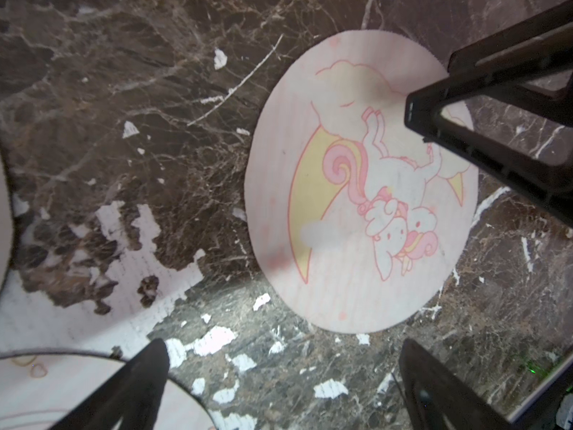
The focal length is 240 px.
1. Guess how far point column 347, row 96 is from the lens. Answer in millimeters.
141
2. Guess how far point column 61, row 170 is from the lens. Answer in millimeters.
100
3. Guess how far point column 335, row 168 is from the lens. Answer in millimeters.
144
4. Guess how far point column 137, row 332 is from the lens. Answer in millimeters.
118
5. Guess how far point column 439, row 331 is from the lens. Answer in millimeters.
195
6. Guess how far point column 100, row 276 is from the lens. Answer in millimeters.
109
